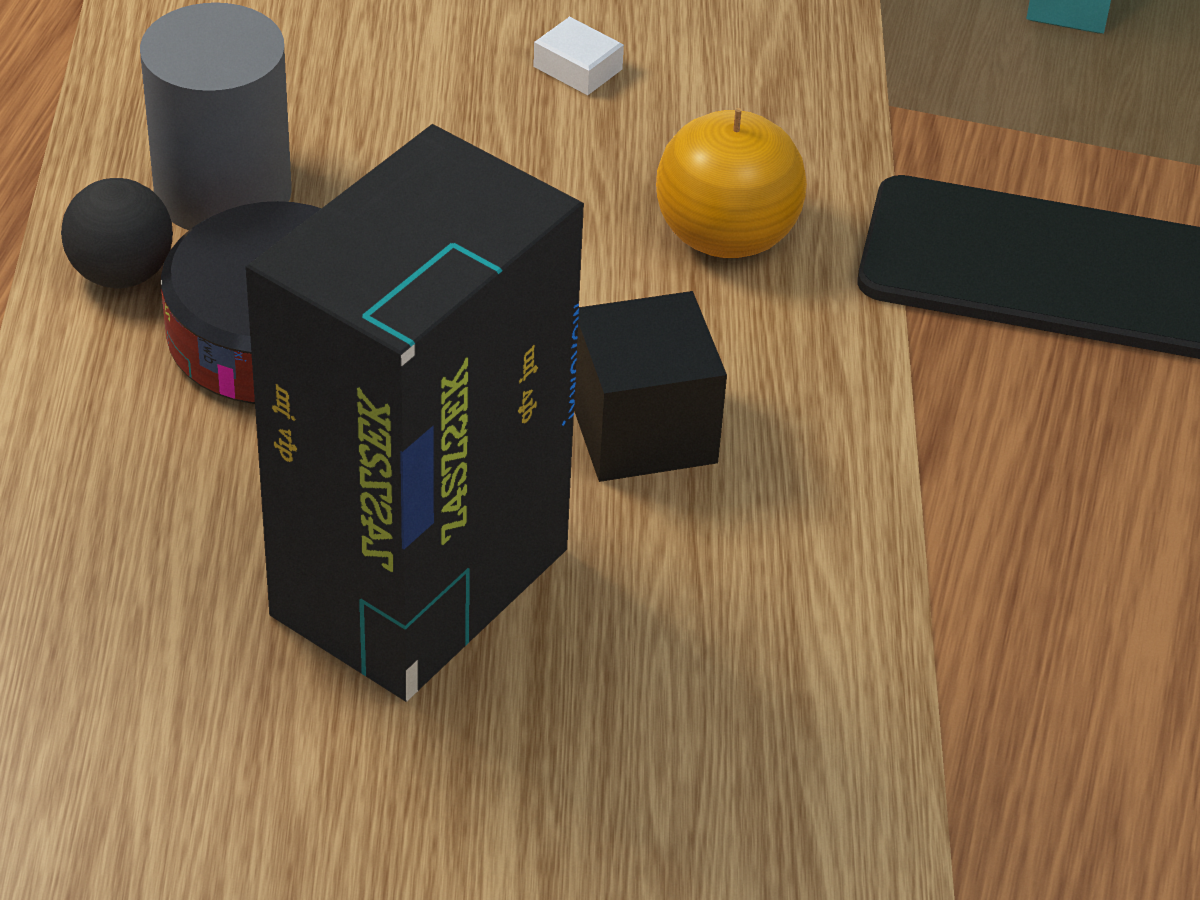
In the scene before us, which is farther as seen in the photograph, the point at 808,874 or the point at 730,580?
the point at 730,580

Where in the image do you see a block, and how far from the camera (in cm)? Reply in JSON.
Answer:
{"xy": [648, 386], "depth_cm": 99.2}

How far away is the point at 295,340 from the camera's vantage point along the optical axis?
0.858 meters

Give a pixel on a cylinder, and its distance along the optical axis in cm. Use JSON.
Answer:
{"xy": [216, 110], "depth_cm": 106.4}

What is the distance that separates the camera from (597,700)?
37.37 inches

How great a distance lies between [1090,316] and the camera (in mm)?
1084

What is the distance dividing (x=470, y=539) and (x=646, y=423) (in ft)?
0.353

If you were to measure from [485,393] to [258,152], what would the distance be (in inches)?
9.66

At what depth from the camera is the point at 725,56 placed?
1.204 m

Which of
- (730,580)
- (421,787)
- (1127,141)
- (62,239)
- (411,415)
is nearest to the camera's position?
(411,415)

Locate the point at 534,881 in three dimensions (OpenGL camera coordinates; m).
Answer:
(-0.021, -0.140, -0.895)

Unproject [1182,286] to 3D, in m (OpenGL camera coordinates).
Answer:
(0.232, 0.065, -1.099)

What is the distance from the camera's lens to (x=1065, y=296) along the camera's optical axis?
3.581ft

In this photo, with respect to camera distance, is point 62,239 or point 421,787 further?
point 62,239

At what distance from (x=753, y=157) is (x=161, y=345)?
9.46 inches

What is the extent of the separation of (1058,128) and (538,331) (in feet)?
5.046

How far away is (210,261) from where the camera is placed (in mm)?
1046

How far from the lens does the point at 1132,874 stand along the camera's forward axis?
2.979 feet

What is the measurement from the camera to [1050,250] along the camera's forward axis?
1110mm
